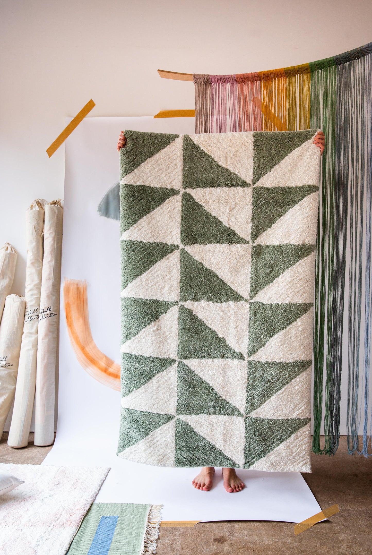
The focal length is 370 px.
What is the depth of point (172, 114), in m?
1.983
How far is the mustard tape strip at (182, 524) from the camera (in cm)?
131.8
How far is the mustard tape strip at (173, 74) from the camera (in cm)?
163.0
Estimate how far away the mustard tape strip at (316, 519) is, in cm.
134.2
